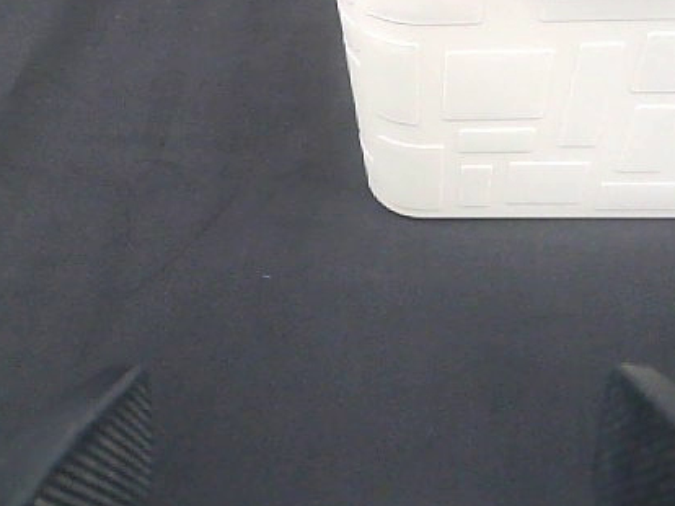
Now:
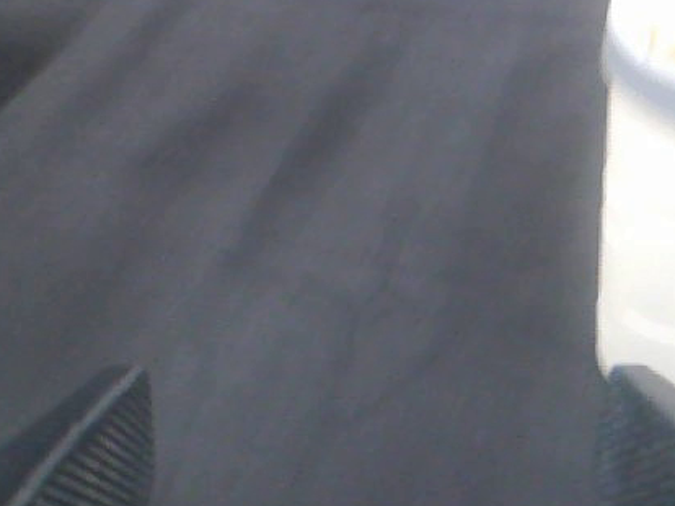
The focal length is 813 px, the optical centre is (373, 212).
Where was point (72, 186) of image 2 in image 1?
out of view
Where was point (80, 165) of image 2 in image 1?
out of view
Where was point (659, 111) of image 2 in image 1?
out of view
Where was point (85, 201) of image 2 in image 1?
out of view
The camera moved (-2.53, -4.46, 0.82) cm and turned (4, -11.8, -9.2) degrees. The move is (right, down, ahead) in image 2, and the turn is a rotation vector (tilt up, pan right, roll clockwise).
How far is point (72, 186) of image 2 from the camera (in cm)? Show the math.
Same point in image 1: out of view, so can't triangulate
Estimated depth ≈ 48.5 cm
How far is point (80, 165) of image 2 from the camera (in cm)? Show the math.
Same point in image 1: out of view, so can't triangulate
Estimated depth ≈ 50.0 cm
